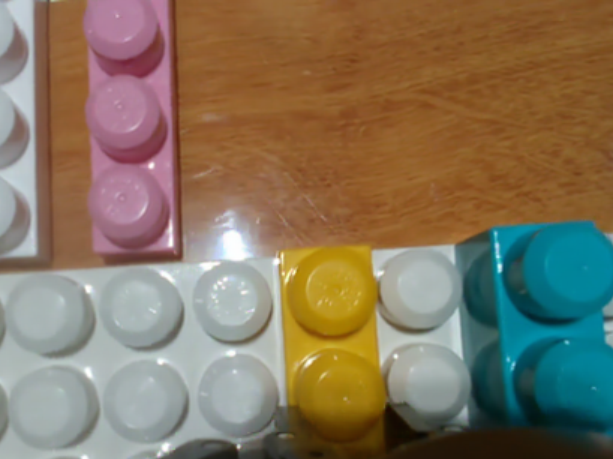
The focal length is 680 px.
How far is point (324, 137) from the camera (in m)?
0.271
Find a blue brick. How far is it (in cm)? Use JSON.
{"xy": [541, 269], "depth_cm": 18.9}
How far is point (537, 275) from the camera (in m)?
0.189
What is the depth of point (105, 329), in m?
0.241
